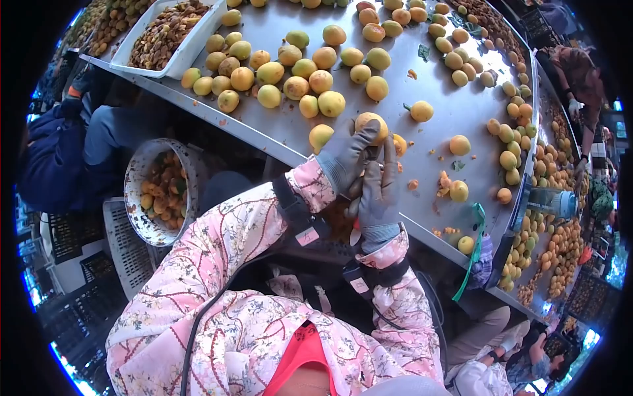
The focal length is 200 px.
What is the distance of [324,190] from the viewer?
0.862ft

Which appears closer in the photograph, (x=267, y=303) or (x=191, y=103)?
(x=267, y=303)

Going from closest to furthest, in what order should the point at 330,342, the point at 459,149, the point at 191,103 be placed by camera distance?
the point at 330,342 < the point at 191,103 < the point at 459,149

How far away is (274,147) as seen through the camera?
32.4 cm

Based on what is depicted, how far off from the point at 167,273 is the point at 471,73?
0.70 m

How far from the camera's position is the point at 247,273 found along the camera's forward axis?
0.33 metres

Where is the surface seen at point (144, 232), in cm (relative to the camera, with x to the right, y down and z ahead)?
(-57.6, 10.4, 44.3)

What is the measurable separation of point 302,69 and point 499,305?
931mm

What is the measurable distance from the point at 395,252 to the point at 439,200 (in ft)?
0.75

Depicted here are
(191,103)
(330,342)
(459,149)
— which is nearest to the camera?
(330,342)

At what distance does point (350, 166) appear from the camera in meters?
0.27

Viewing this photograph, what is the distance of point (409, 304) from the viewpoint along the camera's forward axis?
0.27 metres

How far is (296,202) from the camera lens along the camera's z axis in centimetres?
26.2

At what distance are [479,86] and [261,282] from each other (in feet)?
2.49

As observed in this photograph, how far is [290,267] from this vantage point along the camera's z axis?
82.6 centimetres

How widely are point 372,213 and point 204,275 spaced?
227 mm

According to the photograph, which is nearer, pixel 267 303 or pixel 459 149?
pixel 267 303

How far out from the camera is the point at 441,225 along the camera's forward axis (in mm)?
416

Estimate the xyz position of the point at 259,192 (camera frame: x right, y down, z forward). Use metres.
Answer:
(-0.089, -0.009, 0.263)

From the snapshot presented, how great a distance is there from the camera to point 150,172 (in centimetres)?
48.5

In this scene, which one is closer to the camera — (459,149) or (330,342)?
(330,342)

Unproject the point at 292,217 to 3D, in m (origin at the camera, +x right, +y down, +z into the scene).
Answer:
(-0.044, 0.023, 0.266)

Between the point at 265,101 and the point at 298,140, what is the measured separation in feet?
0.34
